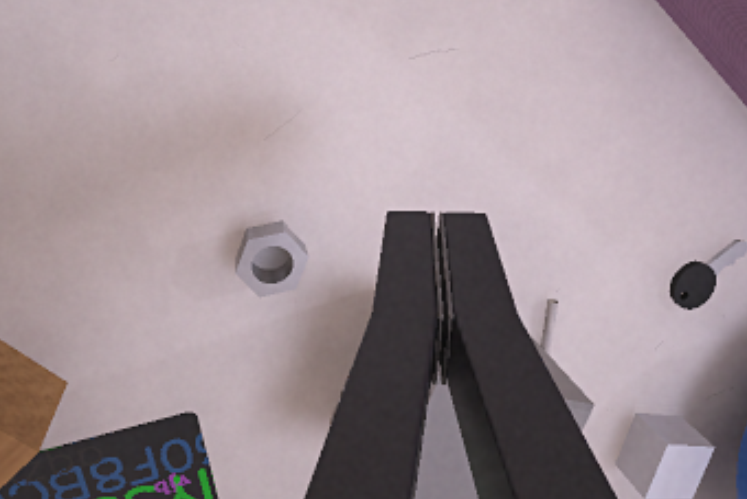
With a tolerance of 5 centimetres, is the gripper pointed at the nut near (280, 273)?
No
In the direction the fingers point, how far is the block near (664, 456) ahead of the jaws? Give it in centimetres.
3.5 centimetres
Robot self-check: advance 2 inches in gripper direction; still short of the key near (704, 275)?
Yes
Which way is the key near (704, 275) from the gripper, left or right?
Right
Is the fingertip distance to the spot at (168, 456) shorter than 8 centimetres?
No
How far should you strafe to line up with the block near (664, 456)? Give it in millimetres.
Right: 99 millimetres
